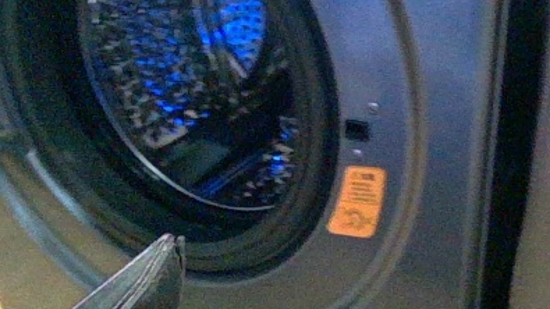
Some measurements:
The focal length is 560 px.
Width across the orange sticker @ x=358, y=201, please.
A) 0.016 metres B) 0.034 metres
B)
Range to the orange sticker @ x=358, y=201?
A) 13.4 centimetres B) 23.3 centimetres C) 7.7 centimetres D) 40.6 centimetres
D)
